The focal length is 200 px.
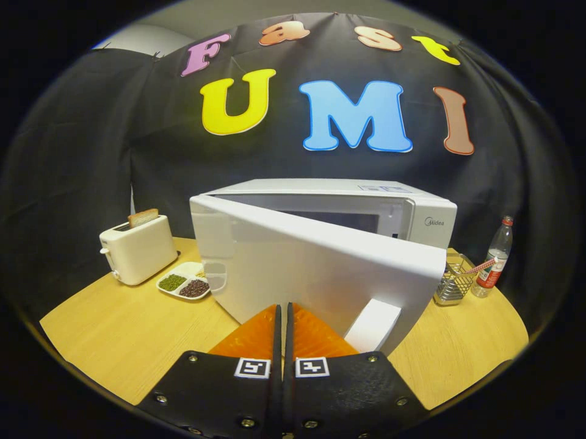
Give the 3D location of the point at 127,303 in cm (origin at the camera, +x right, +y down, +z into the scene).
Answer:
(-39.5, 22.5, 30.8)

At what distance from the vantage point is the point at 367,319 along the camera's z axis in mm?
96

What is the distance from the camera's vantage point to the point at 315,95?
1.743 ft

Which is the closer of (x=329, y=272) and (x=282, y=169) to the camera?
(x=329, y=272)

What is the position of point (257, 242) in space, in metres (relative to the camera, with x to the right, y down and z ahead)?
(-0.030, 0.023, 0.170)

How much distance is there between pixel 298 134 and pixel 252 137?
15.9 cm

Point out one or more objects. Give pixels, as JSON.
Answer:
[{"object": "wooden table", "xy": [135, 341]}]

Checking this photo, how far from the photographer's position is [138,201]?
2.458ft

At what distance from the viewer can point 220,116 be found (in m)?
0.612

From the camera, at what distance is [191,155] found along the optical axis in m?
0.668

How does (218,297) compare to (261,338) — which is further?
(218,297)

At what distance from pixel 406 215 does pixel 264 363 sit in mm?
244

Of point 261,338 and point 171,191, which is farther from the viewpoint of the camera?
point 171,191

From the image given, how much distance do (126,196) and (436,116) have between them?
4.311 feet

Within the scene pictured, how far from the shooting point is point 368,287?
10.7 centimetres

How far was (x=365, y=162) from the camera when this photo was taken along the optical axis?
1.853 feet

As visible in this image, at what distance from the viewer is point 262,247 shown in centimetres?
16.7

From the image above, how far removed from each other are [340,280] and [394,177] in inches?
21.72
